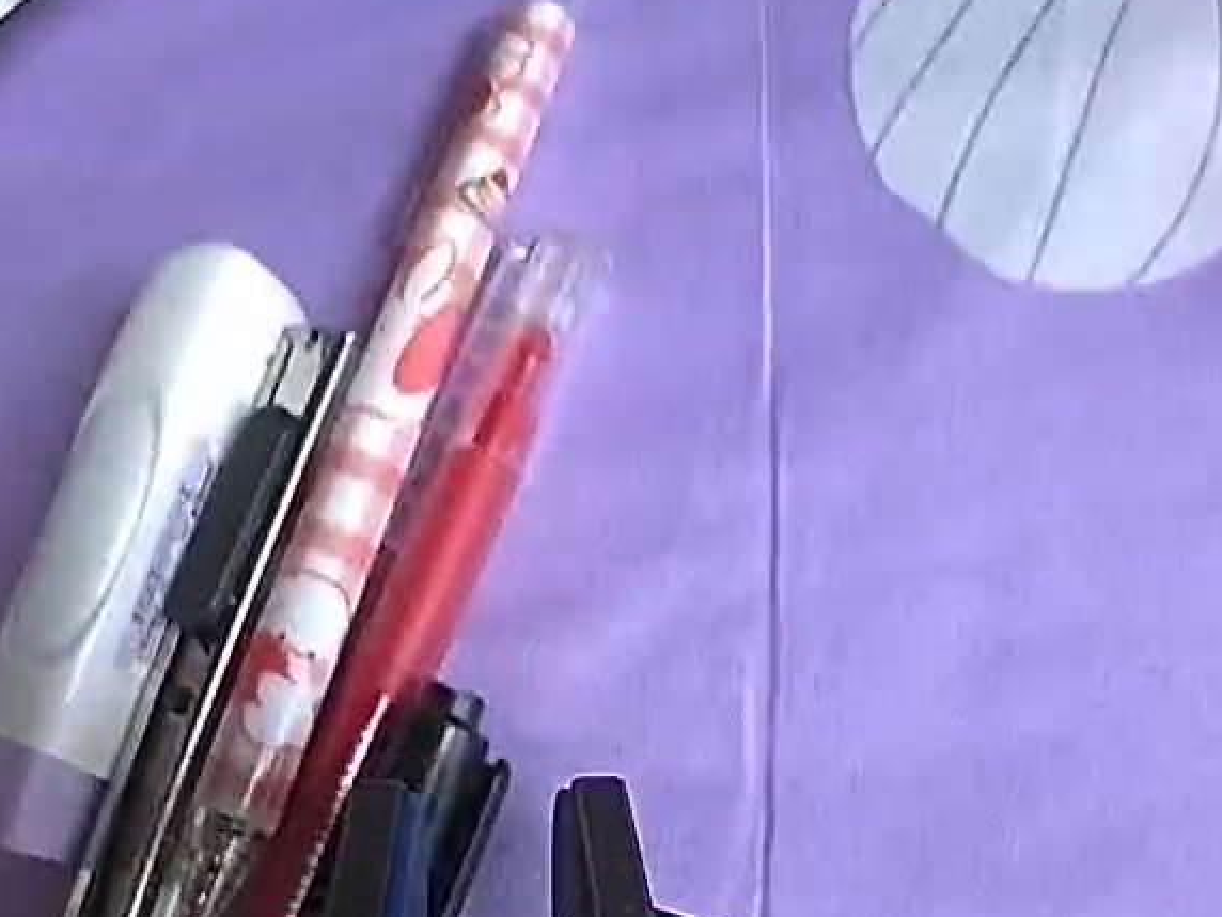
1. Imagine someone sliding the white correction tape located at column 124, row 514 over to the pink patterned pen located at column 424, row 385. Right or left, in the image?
right
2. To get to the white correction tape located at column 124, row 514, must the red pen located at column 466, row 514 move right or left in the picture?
left
